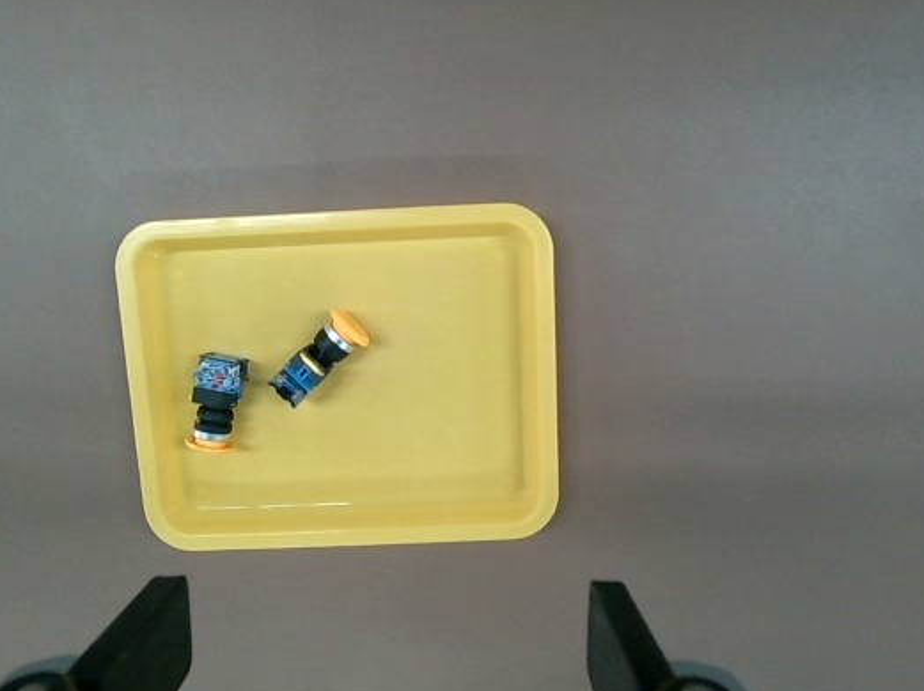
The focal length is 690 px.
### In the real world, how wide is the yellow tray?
0.33 m

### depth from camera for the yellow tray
0.56 m

